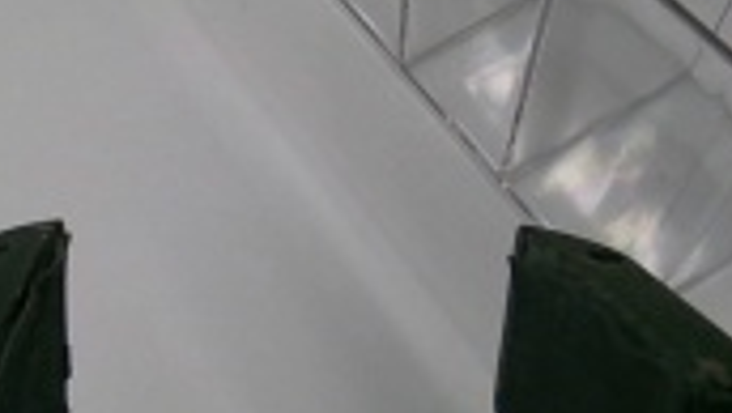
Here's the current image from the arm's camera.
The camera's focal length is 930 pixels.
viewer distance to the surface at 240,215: 0.22 m
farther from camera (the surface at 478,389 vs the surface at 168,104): the surface at 168,104
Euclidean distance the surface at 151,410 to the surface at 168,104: 0.08 m
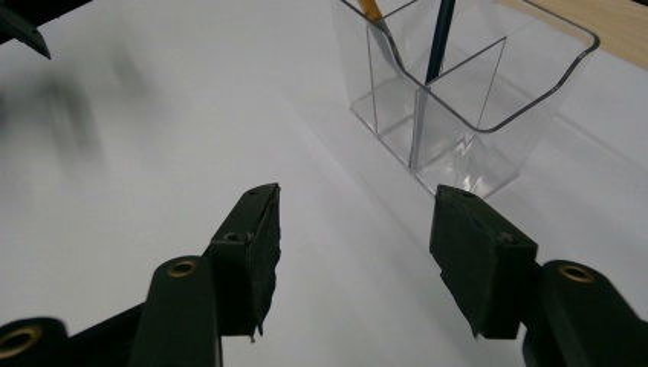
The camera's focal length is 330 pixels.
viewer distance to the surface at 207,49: 0.35 m
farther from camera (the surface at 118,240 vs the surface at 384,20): the surface at 118,240
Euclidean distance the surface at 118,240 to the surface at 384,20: 0.24 m
